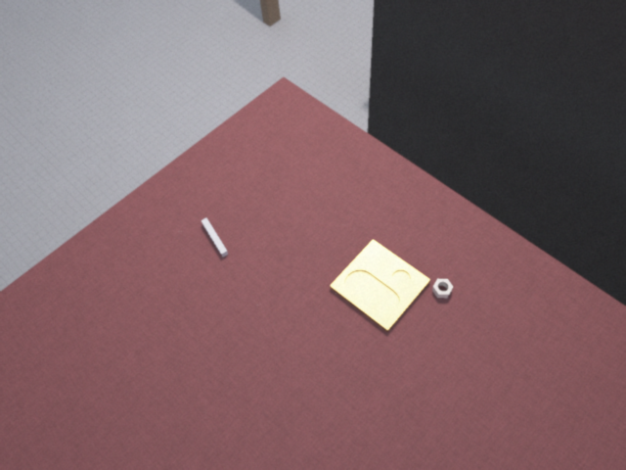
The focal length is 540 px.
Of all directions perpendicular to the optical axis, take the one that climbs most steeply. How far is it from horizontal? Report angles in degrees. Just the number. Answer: 31
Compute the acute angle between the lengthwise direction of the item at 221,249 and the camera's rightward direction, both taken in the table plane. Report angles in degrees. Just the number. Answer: 58
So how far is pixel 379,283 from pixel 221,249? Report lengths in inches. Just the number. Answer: 10.2
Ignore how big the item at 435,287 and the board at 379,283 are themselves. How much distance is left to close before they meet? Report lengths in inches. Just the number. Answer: 0.4
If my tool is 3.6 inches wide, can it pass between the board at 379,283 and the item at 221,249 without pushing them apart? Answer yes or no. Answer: Yes.
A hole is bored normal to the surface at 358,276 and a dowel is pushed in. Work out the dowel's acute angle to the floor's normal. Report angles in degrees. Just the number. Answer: 2
